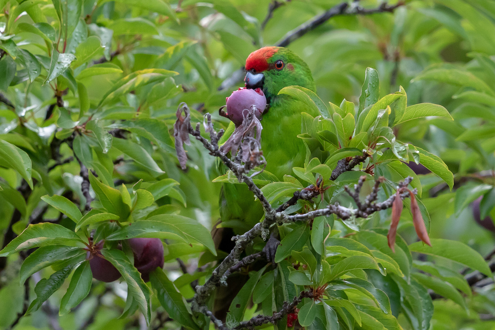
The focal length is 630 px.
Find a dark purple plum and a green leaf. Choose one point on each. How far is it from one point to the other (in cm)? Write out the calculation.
Dark purple plum: at (147, 255), depth ≈ 55.6 cm
Green leaf: at (167, 230), depth ≈ 51.8 cm
Offset across the image ≈ 3.5 cm
Depth offset = 55.6 - 51.8 = 3.8 cm
Straight-line distance = sqrt(offset across the image^2 + depth offset^2) = sqrt(3.5^2 + 3.8^2) = 5.2 cm
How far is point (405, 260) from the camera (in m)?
0.56
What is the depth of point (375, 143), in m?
0.46
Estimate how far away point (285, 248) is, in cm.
48.3
